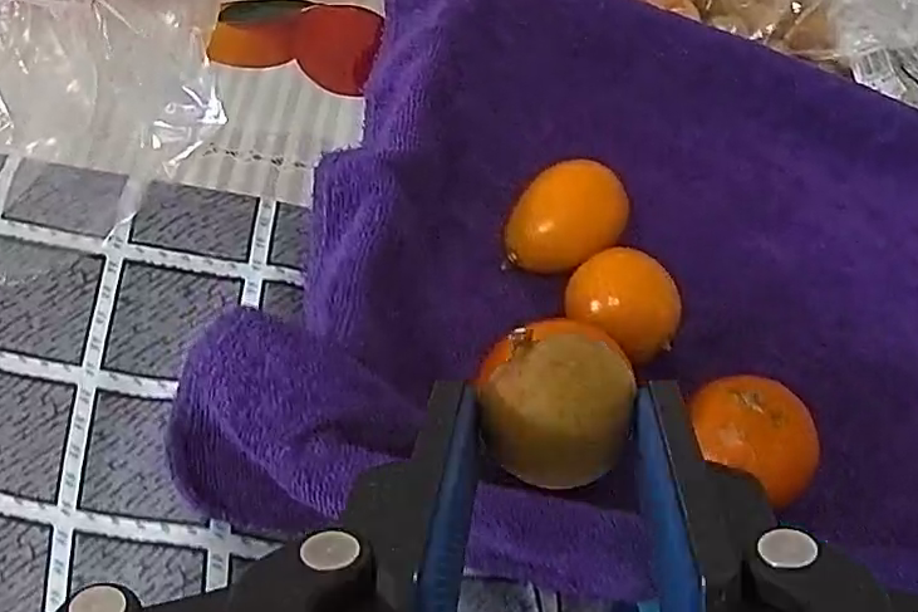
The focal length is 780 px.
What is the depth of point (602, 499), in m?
0.197
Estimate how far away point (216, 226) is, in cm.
21.3
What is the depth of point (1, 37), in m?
0.200
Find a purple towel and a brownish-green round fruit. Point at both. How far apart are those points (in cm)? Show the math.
Purple towel: at (819, 190), depth ~ 31.0 cm
Brownish-green round fruit: at (555, 416), depth ~ 11.6 cm
Gap across the image ~ 11.8 cm
Depth gap = 31.0 - 11.6 = 19.4 cm
Total distance = sqrt(gap across the image**2 + depth gap**2) = sqrt(11.8**2 + 19.4**2) = 22.7 cm
